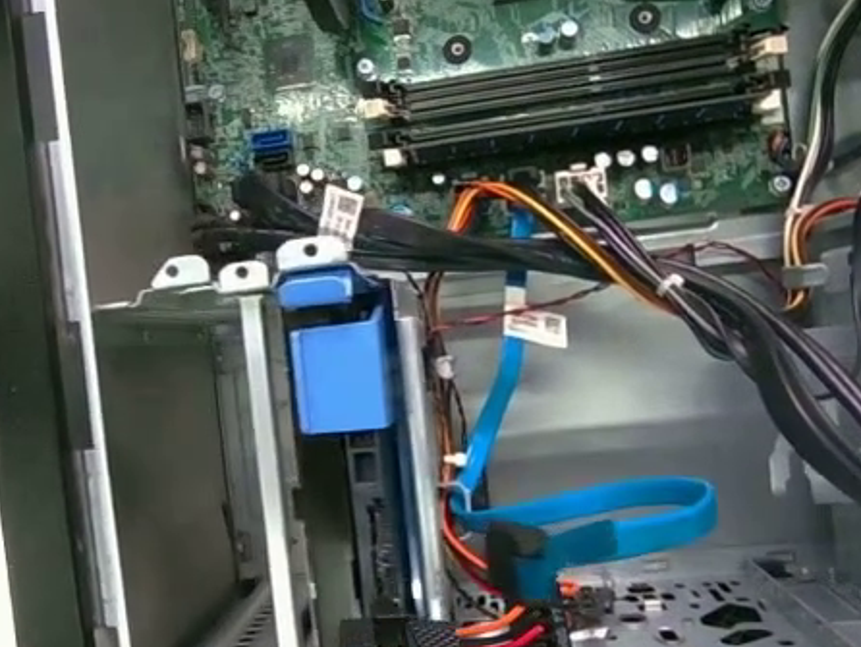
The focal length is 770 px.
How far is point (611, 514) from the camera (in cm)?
22.9
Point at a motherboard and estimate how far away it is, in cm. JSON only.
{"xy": [392, 43], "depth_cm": 32.4}
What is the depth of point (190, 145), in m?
0.328
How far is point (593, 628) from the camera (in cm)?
28.1
